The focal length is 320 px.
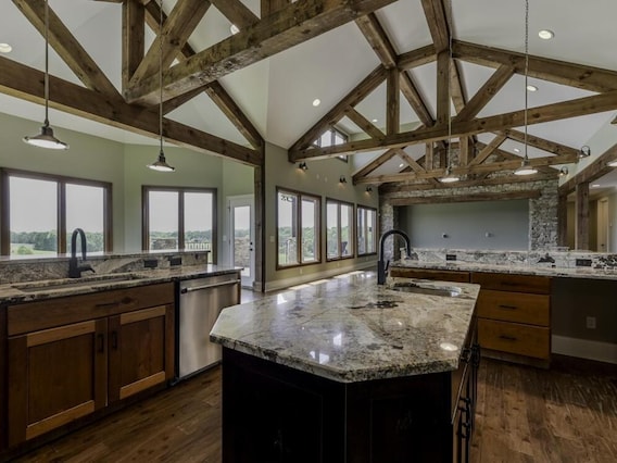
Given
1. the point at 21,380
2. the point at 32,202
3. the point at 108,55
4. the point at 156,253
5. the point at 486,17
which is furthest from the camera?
the point at 32,202

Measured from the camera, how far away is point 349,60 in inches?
211

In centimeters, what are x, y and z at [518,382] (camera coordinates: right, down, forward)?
(180, 129, 263)

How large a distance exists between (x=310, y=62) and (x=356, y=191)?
222 inches

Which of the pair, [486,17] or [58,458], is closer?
[58,458]

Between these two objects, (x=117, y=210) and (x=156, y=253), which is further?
(x=117, y=210)

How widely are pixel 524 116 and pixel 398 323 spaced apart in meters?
4.64

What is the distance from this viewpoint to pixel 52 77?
3.34 m

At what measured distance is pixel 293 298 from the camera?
5.90ft

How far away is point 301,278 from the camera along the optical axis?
7517 mm

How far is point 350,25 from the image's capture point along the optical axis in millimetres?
4541

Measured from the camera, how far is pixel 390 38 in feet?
16.9

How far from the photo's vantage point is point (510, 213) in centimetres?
1061

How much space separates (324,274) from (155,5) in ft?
20.6

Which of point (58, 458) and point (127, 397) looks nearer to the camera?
point (58, 458)

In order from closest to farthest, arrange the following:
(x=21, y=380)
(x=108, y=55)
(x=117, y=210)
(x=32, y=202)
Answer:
(x=21, y=380), (x=108, y=55), (x=32, y=202), (x=117, y=210)

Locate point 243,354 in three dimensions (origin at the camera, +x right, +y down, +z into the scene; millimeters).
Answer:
(-232, 446, 1152)

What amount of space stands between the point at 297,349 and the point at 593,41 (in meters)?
4.68

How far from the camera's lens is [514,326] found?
293 cm

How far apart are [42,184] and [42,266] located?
198 inches

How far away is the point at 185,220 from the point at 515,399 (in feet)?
24.0

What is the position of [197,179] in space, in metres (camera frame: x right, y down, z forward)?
(-2.69, -1.25, 7.78)

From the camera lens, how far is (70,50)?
3.46 m
